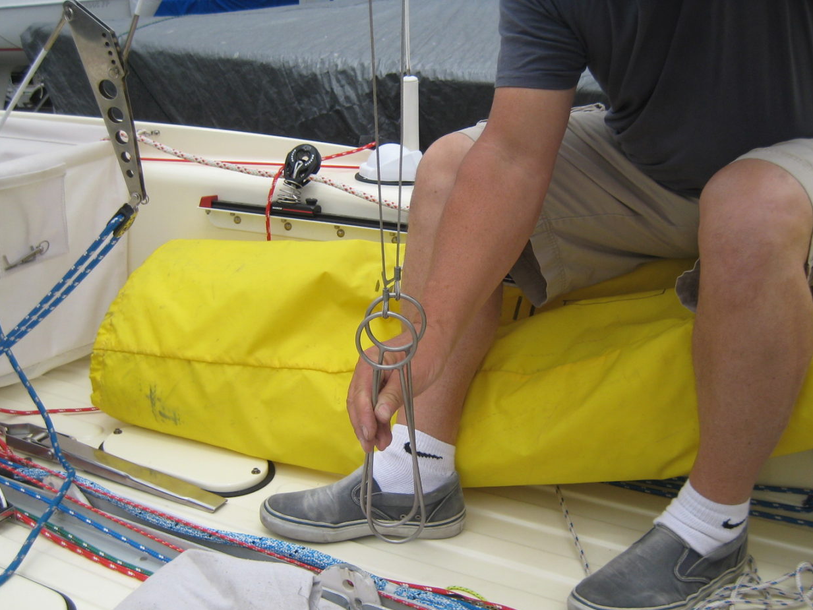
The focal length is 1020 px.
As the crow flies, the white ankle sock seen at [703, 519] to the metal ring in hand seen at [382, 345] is 0.49 m.
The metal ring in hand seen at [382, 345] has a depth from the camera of 1.04 m.
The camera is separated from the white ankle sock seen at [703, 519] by 1.25 m.
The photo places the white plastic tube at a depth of 2.10 m.
